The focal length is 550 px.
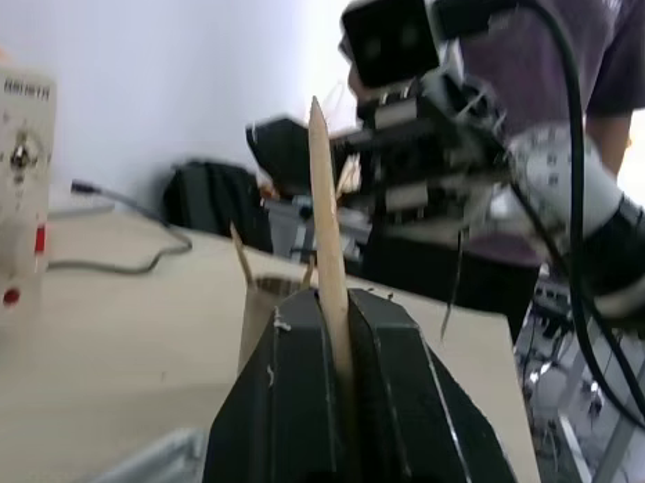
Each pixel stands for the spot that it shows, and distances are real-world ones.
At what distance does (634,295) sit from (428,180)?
0.165 m

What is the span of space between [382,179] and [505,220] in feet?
0.317

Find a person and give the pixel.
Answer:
(512, 65)

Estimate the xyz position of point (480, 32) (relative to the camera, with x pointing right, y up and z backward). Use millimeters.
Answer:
(71, 94, -256)

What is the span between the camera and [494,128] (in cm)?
25.1

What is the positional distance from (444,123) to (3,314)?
11.78 inches

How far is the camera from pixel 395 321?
0.077 meters

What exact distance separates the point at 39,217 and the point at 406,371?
0.345 metres

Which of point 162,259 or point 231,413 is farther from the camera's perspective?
point 162,259

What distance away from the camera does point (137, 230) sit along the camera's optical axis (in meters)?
0.801

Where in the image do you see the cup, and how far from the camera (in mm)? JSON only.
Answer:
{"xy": [256, 309], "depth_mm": 342}

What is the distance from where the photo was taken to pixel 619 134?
0.977 metres

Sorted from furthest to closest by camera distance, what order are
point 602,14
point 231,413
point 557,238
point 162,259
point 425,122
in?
1. point 602,14
2. point 162,259
3. point 557,238
4. point 425,122
5. point 231,413

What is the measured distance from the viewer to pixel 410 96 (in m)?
0.256

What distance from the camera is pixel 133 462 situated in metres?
0.264

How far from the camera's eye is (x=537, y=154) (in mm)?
305

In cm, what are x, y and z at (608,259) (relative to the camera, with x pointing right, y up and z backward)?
(16.7, -1.1, -32.8)

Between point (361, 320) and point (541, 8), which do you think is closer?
point (361, 320)

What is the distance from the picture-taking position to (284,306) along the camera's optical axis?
0.271ft
